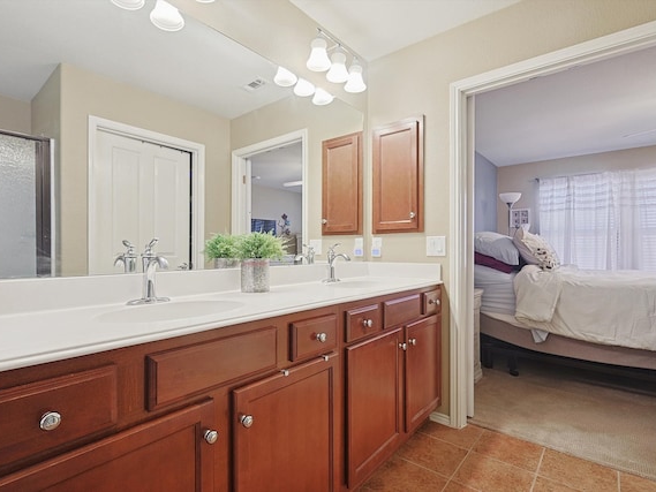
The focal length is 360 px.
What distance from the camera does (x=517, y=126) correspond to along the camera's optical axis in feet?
12.8

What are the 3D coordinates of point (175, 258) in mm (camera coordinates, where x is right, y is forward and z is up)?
(-620, 1442, -52)

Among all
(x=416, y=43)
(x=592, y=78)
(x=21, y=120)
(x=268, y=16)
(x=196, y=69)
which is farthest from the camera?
(x=592, y=78)

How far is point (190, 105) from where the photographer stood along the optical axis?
152 centimetres

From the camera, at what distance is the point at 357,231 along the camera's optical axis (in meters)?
2.40

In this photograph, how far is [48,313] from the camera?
1.02 m

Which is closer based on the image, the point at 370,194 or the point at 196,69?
the point at 196,69

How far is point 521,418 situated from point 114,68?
2745 mm

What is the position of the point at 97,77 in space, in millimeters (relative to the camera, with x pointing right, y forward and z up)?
(-811, 1237, 591)

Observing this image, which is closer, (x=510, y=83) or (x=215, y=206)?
(x=215, y=206)

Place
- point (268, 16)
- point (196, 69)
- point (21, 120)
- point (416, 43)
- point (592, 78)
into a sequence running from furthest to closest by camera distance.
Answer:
point (592, 78), point (416, 43), point (268, 16), point (196, 69), point (21, 120)

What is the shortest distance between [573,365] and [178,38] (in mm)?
3616

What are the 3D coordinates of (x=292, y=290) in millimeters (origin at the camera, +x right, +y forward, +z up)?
(-164, 1621, -203)

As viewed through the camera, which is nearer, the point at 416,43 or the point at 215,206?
the point at 215,206

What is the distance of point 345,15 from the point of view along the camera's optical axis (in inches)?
79.1

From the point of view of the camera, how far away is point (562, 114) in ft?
11.8

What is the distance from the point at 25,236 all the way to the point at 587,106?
4226 mm

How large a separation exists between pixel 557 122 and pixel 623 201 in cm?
188

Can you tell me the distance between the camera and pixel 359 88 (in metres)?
2.24

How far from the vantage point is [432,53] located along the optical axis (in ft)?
7.24

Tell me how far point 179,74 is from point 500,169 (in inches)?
215

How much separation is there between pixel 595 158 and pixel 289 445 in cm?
571

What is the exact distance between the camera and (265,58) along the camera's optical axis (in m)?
1.79
